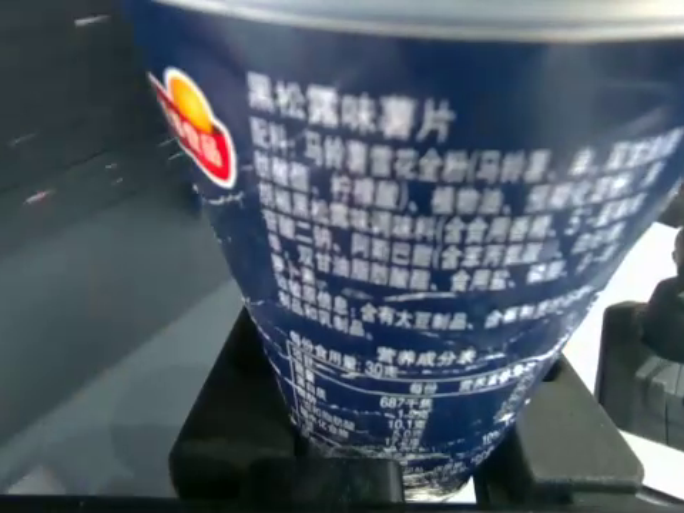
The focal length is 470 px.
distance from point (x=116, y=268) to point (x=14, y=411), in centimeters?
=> Approx. 13.5 centimeters
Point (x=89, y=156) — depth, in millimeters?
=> Approx. 406 millimeters
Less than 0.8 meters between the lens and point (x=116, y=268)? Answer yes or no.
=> Yes
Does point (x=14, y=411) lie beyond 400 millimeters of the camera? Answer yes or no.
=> No
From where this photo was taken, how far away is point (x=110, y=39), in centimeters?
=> Approx. 37.2 centimeters
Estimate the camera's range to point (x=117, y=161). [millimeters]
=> Approx. 437 millimeters
